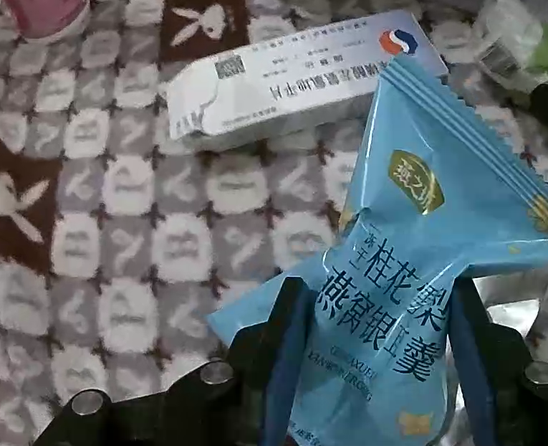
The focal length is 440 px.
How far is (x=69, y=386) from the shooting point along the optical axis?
0.152 meters

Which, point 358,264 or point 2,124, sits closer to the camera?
point 358,264

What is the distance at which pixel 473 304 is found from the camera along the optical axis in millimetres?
96

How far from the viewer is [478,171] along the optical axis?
11.2 cm

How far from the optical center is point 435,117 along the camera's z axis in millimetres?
112

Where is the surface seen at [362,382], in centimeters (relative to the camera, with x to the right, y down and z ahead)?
(2.2, 4.3, 11.2)

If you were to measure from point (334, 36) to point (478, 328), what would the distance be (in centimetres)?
15.0

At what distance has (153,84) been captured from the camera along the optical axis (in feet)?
0.680

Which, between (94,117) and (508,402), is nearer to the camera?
(508,402)

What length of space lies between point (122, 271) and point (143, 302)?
16 mm

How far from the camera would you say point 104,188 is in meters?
0.187

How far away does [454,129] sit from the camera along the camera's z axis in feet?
0.366

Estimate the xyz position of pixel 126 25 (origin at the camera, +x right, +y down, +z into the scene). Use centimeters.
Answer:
(-8.9, -10.7, 22.4)

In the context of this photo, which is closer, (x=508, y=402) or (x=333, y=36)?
(x=508, y=402)

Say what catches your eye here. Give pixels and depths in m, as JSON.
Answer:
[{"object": "pink label", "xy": [49, 0], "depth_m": 0.198}, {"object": "white medicine box", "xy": [298, 91], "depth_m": 0.177}, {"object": "rabbit-print blanket", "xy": [26, 220], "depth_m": 0.177}, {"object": "blue snack wrapper", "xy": [420, 249], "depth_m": 0.111}]

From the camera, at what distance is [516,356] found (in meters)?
0.076

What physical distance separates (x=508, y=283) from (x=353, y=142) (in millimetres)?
89

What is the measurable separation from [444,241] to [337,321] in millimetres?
36
